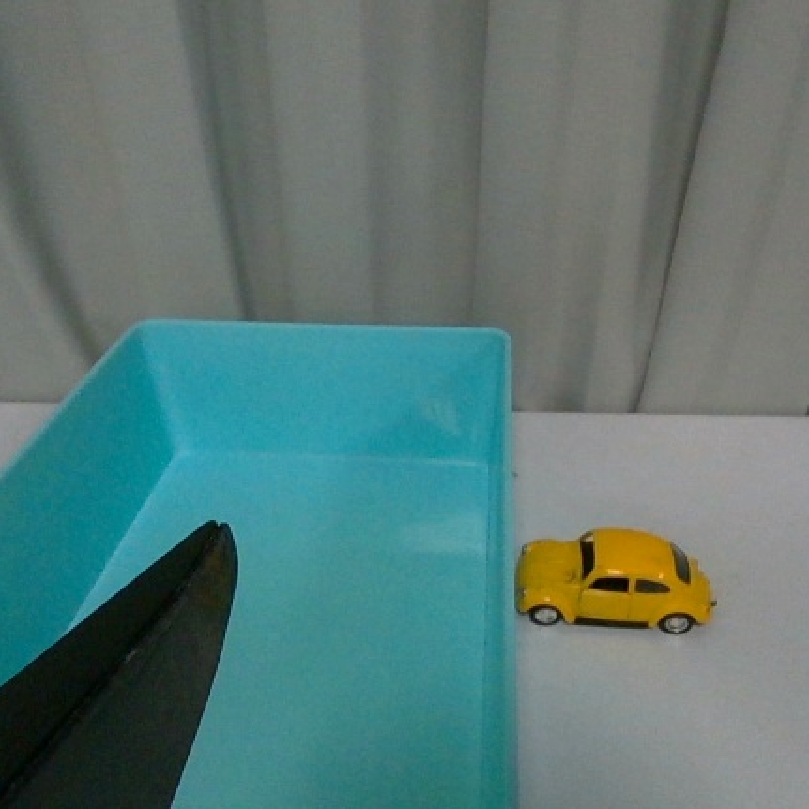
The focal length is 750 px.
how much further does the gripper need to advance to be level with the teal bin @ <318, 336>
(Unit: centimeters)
About 34.0 cm, forward only.
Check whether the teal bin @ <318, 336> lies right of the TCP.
no
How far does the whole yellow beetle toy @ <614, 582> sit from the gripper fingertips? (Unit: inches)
approx 12.0 in
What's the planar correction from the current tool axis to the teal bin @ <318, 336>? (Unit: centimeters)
Aligning the claw with the teal bin @ <318, 336> in the gripper's own frame takes 9.5 cm to the left and 14.8 cm down.
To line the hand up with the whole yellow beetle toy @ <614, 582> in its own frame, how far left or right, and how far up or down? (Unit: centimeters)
The gripper should go 7.2 cm to the right and 21.8 cm down.
